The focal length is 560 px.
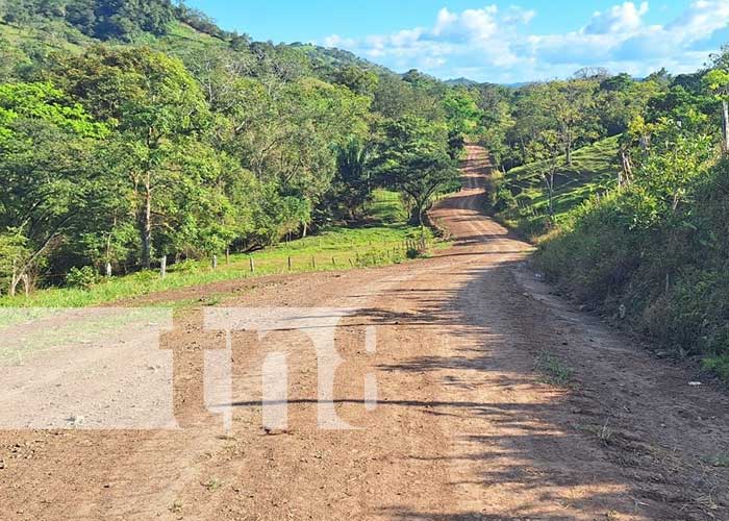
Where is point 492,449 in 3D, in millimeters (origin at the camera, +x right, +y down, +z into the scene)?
(1014, 1502, 4484)

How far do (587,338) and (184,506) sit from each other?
23.0ft

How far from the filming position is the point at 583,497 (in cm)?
371

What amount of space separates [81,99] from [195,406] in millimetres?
36426

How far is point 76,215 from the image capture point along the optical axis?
2284 cm

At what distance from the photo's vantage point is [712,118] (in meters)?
30.7

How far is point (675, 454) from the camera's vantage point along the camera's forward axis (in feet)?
15.1

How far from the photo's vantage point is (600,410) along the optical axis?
5.53 m

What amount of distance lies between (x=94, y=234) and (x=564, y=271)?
1825cm

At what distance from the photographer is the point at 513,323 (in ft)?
30.7

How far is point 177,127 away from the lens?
2302 centimetres

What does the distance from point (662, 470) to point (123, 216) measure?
76.2 feet

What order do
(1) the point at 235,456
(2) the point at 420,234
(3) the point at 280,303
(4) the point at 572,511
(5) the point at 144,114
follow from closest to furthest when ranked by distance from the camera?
(4) the point at 572,511 < (1) the point at 235,456 < (3) the point at 280,303 < (5) the point at 144,114 < (2) the point at 420,234

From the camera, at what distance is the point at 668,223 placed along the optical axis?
10273mm

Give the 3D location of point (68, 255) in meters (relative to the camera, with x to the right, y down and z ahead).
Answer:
(-12.78, -0.20, 24.34)

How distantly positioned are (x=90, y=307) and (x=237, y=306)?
4002 millimetres

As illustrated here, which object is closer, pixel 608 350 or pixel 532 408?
pixel 532 408

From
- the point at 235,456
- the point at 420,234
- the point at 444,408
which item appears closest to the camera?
the point at 235,456

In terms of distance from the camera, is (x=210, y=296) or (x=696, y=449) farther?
(x=210, y=296)

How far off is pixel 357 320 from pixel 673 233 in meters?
5.89

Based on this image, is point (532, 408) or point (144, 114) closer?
point (532, 408)

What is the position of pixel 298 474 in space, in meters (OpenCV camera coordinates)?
(-0.48, 1.56, 4.11)

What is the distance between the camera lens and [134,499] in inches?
149
